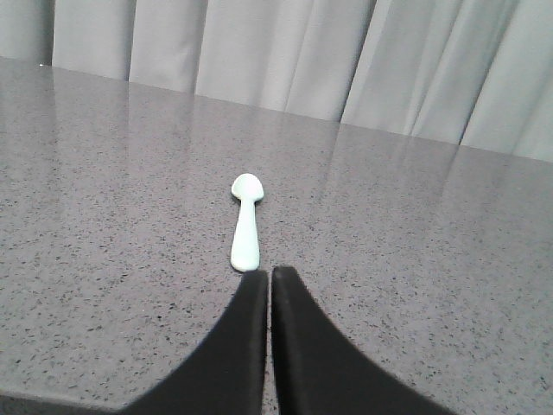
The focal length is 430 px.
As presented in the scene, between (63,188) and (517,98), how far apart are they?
2.437 ft

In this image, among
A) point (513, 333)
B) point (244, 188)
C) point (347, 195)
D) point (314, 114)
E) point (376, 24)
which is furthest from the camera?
point (314, 114)

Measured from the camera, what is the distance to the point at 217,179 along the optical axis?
1.503 ft

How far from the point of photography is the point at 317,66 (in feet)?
2.487

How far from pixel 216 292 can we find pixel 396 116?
0.610 metres

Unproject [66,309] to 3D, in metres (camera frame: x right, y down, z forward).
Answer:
(-0.115, 0.069, 0.252)

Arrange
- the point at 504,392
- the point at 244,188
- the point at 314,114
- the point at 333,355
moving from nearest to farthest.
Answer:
the point at 333,355 → the point at 504,392 → the point at 244,188 → the point at 314,114

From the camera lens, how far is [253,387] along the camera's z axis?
0.066m

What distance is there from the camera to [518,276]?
1.268 ft

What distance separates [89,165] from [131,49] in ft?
1.303

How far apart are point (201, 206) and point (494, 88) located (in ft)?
2.019

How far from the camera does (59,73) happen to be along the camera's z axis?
28.80 inches

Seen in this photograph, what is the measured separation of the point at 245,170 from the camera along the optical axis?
1.622 ft

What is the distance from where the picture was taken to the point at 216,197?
418mm

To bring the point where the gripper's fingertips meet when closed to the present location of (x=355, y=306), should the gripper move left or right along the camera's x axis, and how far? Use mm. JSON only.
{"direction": "right", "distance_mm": 63}

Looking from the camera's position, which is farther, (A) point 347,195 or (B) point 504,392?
(A) point 347,195

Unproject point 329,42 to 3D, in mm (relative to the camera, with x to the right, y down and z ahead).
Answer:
(110, -253, 742)

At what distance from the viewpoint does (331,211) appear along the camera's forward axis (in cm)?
43.7

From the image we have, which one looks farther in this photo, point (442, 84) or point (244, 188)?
point (442, 84)

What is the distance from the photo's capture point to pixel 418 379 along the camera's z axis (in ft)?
0.828

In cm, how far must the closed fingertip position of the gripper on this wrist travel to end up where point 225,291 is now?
17.8

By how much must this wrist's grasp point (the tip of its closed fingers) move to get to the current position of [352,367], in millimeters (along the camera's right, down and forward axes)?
(14, 0, -47)

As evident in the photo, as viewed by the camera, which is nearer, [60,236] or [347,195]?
[60,236]

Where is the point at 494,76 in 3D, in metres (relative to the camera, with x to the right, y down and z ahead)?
(0.397, -0.197, 0.751)

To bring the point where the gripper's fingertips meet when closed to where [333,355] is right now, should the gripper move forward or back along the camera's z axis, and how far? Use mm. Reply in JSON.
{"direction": "back", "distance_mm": 44}

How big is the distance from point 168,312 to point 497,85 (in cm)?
72.3

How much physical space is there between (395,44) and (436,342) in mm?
582
